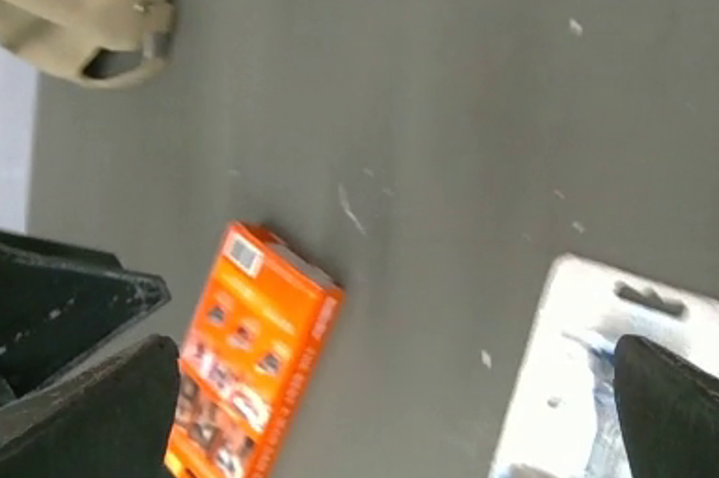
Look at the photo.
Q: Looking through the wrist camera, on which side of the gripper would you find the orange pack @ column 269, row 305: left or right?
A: Left.
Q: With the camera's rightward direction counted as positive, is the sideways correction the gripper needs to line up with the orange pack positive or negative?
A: Negative.
